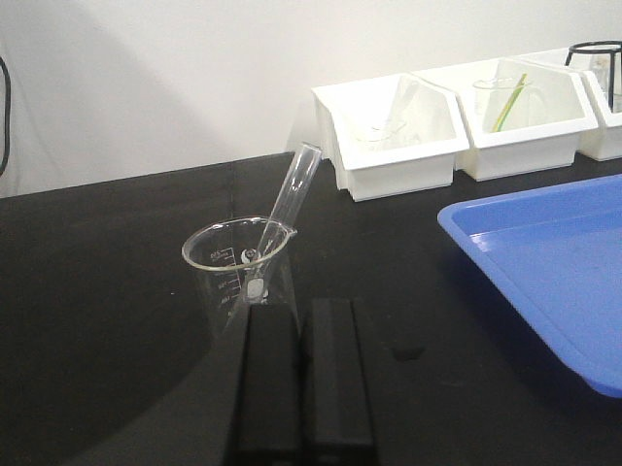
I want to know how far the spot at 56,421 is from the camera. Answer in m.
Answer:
Somewhere near 0.336m.
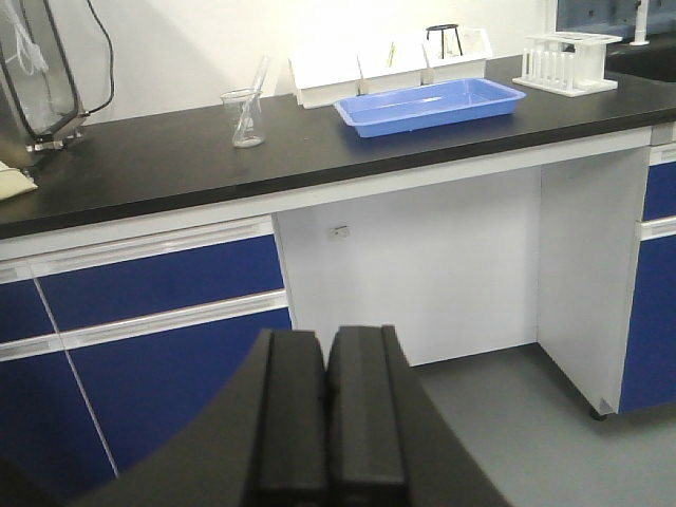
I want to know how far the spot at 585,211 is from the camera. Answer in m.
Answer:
Somewhere near 1.123m.
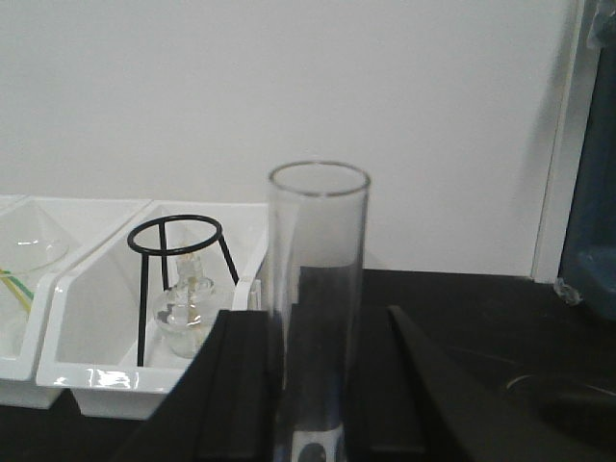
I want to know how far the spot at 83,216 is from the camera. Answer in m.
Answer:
Somewhere near 0.561m.
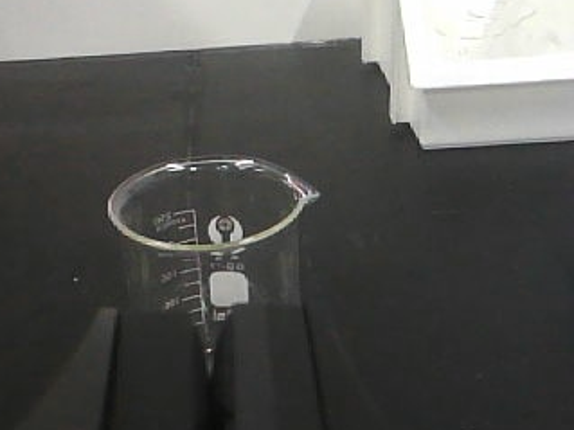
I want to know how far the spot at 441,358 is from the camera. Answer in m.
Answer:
Somewhere near 0.408m.
